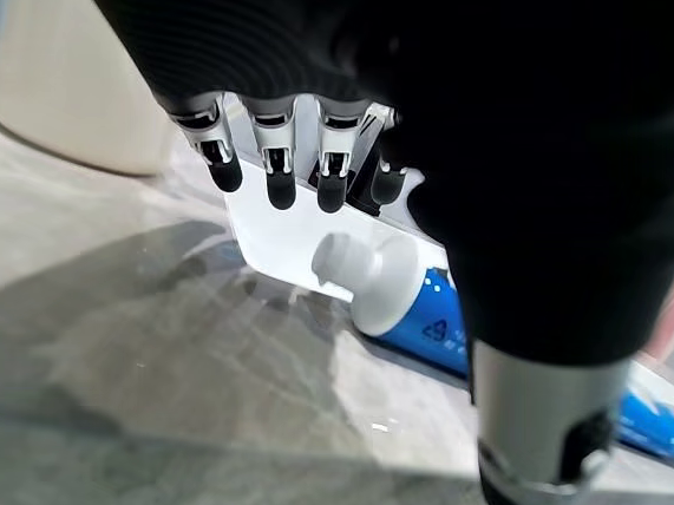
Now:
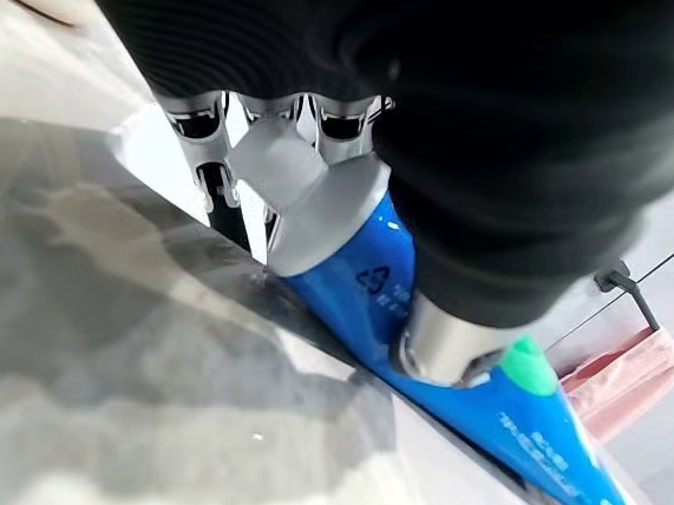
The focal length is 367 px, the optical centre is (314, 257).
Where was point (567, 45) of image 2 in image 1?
on the gripper
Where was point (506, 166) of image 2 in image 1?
on the gripper
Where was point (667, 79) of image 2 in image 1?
on the gripper
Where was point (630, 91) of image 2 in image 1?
on the gripper
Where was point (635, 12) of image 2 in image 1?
on the gripper
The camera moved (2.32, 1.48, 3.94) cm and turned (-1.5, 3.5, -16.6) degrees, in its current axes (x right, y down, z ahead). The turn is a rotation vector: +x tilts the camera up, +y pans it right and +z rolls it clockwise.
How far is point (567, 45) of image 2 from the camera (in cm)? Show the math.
Same point in image 1: it moves with the camera, so can't triangulate
Depth: about 4.2 cm
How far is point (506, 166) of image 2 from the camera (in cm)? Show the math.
Same point in image 1: it moves with the camera, so can't triangulate
Depth: about 5.6 cm
